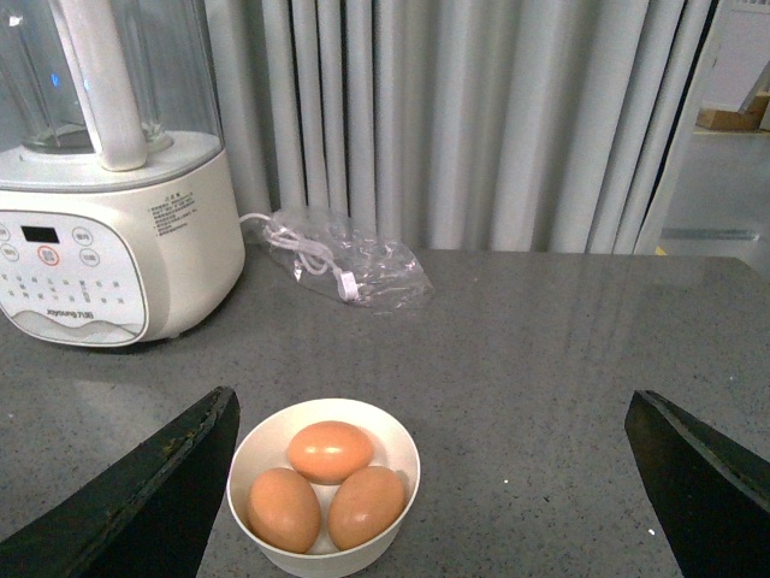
Relative to my fingers, the bowl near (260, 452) is on my left.
Measured along the approach axis, the fingertips are short of the white blender by 282 mm.
To bring the fingertips to the egg near (282, 508), the gripper must move 69 mm left, 177 mm down and 102 mm forward.
